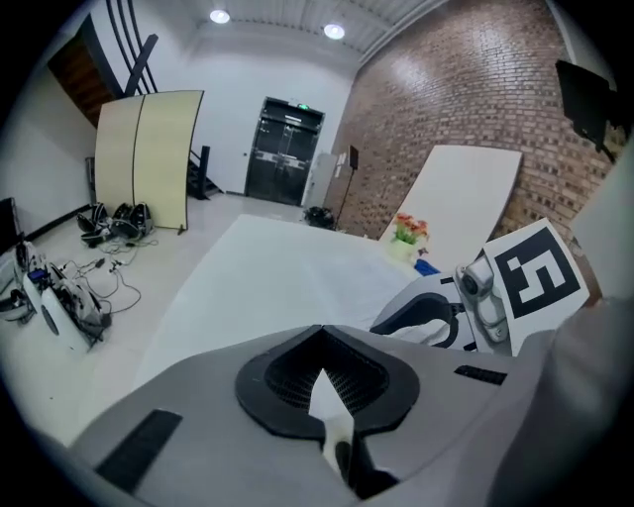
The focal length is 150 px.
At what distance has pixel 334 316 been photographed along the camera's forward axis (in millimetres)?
236

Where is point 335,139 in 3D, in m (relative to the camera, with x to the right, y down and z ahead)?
(0.484, -3.628, 4.185)

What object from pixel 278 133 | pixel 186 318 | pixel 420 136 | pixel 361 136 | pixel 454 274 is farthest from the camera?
pixel 278 133

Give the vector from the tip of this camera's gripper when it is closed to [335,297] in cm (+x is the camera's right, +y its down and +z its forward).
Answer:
(2.1, 3.6, 16.9)

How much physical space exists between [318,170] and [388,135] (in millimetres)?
2299

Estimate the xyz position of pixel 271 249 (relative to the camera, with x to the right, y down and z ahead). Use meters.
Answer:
(-0.125, -0.005, 0.376)

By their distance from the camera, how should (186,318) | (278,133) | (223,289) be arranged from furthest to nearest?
(278,133) → (223,289) → (186,318)

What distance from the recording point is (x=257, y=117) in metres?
3.371

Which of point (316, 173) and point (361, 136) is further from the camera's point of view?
point (316, 173)

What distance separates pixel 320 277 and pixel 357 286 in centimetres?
8.7

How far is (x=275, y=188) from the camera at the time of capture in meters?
4.683

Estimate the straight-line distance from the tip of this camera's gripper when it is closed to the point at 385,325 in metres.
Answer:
0.083

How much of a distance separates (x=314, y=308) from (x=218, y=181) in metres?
5.424

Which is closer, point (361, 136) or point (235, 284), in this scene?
point (235, 284)

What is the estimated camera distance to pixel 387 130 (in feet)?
6.275

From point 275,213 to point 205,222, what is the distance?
1.811m

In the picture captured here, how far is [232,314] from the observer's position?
183 millimetres

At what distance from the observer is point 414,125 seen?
1.416 m

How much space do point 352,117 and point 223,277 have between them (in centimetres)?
480.6

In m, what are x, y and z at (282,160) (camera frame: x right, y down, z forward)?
(-1.202, -2.894, 4.313)

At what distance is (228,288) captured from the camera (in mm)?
219

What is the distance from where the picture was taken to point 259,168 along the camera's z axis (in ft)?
13.900

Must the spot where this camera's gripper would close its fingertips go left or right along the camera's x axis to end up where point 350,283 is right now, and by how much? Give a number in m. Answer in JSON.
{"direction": "right", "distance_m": 0.060}

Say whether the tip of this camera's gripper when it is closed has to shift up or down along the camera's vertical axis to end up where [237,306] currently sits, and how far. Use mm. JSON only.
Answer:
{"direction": "down", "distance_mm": 29}

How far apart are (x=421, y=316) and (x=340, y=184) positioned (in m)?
3.701

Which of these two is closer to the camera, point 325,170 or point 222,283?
point 222,283

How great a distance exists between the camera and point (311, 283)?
0.976ft
